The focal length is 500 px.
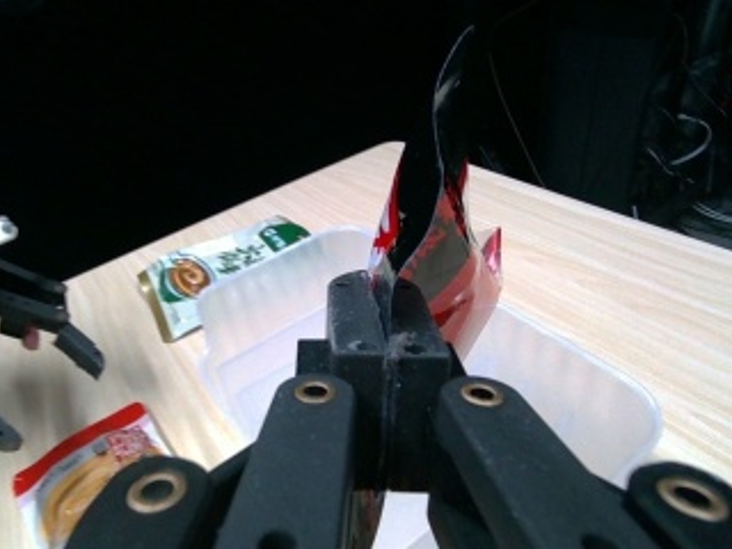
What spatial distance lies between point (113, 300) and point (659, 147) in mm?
1413

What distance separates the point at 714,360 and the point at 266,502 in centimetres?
38.1

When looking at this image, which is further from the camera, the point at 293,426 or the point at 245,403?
the point at 245,403

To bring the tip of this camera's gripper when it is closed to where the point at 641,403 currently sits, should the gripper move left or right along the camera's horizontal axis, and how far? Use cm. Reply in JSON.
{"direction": "right", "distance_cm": 11.7}

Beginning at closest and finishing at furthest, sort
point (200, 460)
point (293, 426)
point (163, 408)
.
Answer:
point (293, 426) → point (200, 460) → point (163, 408)

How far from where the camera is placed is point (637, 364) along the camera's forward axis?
1.146 feet

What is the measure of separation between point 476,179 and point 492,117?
1.00 meters

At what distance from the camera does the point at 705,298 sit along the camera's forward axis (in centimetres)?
39.4

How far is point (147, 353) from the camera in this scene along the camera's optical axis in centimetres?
40.8

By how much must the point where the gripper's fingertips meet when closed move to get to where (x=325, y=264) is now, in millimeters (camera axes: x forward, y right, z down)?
(250, -28, -14)

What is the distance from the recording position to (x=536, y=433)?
0.207ft

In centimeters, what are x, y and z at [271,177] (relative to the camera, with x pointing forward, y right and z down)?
(119.5, -23.3, -23.7)

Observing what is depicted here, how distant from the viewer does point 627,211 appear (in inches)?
55.36

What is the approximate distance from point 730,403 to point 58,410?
0.46 metres

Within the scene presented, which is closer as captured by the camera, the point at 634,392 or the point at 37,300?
the point at 634,392

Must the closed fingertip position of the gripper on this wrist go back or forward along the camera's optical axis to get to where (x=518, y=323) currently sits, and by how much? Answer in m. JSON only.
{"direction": "forward", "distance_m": 0.154}

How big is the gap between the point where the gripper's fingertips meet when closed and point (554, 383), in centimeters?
18.4

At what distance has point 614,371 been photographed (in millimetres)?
230

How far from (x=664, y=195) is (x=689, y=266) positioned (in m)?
1.25

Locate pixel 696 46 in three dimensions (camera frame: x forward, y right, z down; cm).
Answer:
(127.3, 79.4, -55.1)

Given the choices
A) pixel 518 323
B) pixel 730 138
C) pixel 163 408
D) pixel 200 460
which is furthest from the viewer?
pixel 730 138

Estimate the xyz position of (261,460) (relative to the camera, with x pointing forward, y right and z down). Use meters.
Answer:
(0.056, -0.012, 0.021)

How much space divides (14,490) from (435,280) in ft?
1.13

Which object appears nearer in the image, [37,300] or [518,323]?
[518,323]

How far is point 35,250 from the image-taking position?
3.052 feet

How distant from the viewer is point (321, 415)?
0.07 meters

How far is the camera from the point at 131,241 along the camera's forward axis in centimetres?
104.1
